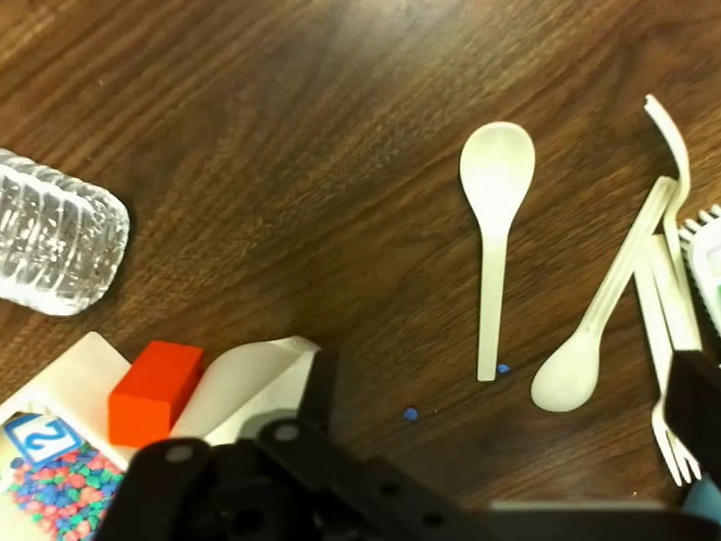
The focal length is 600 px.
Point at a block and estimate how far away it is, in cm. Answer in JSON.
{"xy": [151, 392], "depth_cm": 29.5}
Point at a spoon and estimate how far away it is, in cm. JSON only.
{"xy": [498, 156], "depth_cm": 30.4}
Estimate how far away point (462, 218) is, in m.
0.32
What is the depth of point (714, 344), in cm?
34.6
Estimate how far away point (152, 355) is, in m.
0.33
